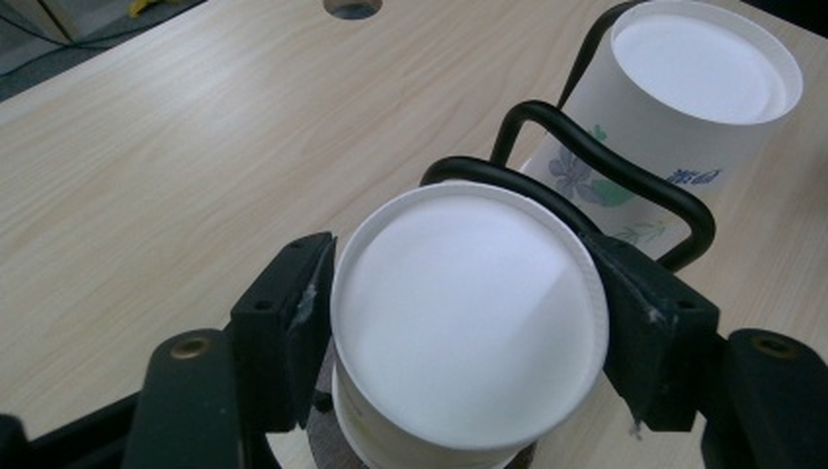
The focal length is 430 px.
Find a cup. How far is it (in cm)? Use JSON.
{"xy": [469, 325], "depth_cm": 8.0}
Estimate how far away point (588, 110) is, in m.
0.132
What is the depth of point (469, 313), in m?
0.081
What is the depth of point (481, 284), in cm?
8.4
